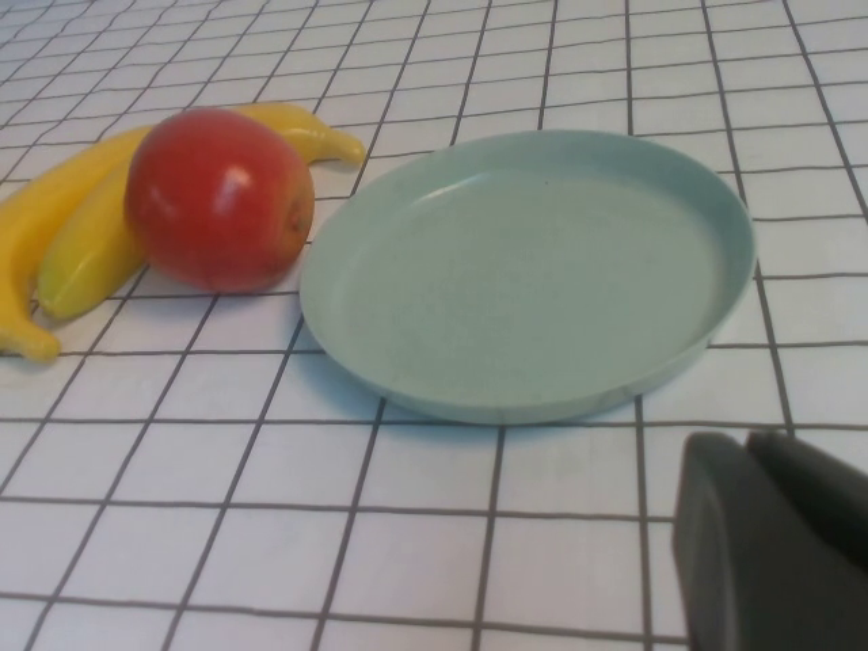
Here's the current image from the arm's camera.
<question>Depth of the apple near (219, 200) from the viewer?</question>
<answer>33.8cm, roughly.</answer>
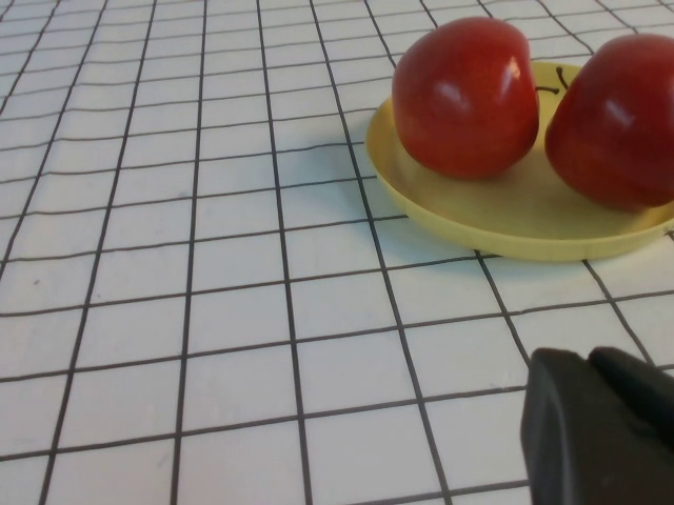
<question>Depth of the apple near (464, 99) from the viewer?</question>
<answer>30.9cm, roughly.</answer>
